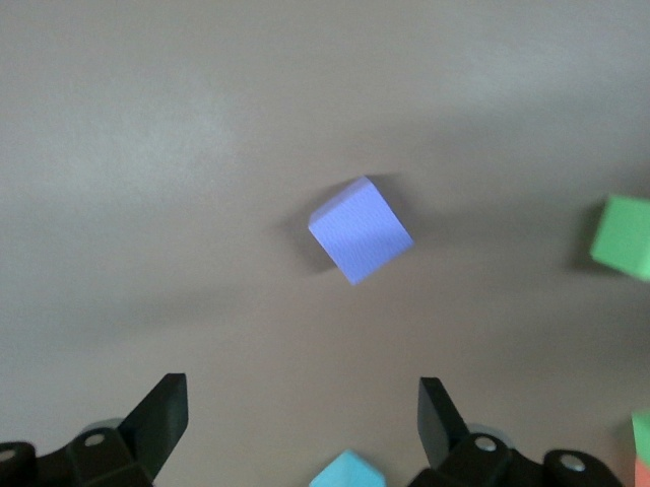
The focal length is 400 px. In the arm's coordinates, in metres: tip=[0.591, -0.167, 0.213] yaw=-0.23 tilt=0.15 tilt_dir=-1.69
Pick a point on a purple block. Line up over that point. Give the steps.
Purple block: at (361, 229)
Spot straight below the gripper: (313, 259)
Offset right in the image ≈ 0.040 m
Offset up in the image ≈ 0.040 m
Image right, in the arm's axes = (cos(yaw), sin(yaw)) = (cos(-0.23), sin(-0.23)) = (0.974, -0.228)
Image up, in the arm's axes = (-sin(yaw), cos(yaw)) = (0.228, 0.974)
Move = offset right * image right + offset up * image up = 0.040 * (0.974, -0.228) + 0.040 * (0.228, 0.974) = (0.048, 0.030) m
New position = tip + move = (0.591, -0.167) + (0.048, 0.030) = (0.639, -0.137) m
Distance to move = sqrt(0.048^2 + 0.030^2) = 0.057 m
Lined up before the move (within 0.02 m)? 0.057 >= 0.02, so no
